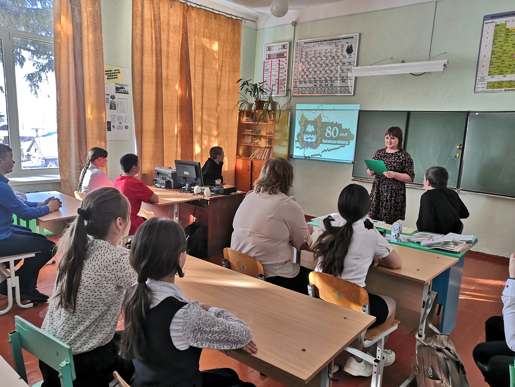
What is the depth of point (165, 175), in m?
4.617
